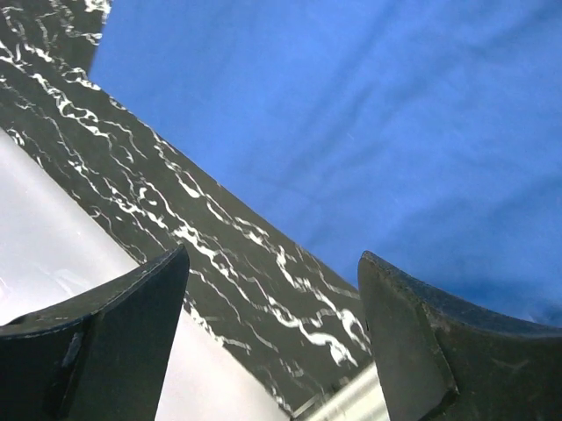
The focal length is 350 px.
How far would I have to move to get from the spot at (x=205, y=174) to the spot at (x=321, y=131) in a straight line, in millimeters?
150 mm.
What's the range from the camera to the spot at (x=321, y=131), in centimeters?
34.0 cm.
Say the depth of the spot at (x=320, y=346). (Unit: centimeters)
40.4 cm.
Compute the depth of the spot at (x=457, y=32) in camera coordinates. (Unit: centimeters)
28.1 cm.
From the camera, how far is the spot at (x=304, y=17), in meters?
0.320 m.
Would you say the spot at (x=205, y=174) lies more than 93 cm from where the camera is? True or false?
False.
